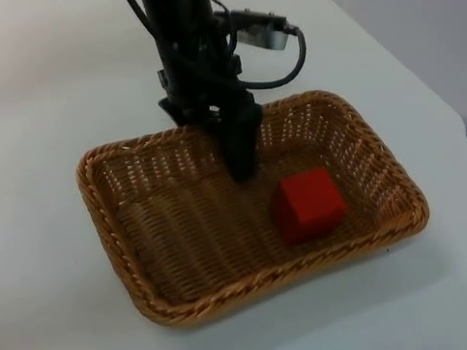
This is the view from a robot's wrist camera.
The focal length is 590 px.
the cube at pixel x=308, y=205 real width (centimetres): 7.0
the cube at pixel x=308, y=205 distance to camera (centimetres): 53.8
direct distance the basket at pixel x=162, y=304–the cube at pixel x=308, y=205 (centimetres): 16.6
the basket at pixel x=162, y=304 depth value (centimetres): 47.2
